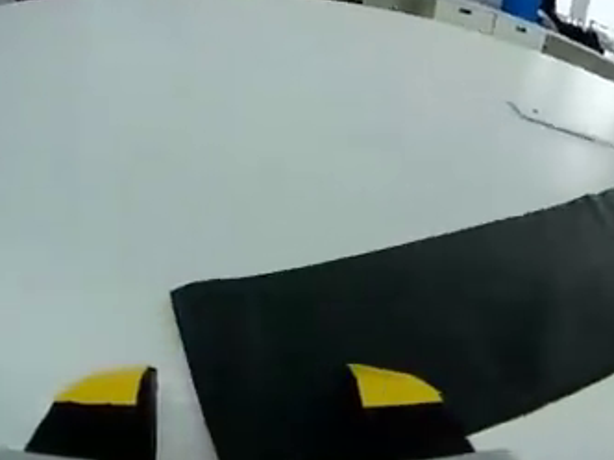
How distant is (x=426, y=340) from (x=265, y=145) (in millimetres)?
176

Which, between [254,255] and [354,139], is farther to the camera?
[354,139]

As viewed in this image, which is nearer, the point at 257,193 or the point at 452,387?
the point at 452,387

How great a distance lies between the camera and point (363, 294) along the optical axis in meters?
0.183

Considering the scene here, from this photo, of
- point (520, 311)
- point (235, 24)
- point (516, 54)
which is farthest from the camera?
point (516, 54)

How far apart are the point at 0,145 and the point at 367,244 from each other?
28.7 centimetres

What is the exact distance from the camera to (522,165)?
0.315m

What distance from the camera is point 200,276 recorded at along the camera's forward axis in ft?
0.584

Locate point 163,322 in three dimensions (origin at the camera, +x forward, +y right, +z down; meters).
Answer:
(0.155, -0.060, 0.040)

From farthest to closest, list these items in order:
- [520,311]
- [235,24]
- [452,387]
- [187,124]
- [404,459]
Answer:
[235,24]
[187,124]
[520,311]
[452,387]
[404,459]

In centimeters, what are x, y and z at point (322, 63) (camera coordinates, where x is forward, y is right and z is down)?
(43.9, 2.3, -19.8)

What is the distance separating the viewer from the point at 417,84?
0.432 m

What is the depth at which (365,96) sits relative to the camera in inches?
14.58

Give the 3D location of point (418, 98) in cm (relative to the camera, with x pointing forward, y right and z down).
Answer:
(39.2, 12.4, -13.7)

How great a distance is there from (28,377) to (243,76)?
1.113 feet

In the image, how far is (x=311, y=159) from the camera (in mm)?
268

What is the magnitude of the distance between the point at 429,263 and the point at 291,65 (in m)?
0.305

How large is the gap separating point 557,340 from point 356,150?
192 millimetres

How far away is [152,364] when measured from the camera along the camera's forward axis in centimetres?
13.9

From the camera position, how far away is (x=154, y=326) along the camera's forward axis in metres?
0.153

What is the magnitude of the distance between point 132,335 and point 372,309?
10.7cm

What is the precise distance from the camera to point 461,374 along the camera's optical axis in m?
0.154

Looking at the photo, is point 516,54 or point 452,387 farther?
point 516,54
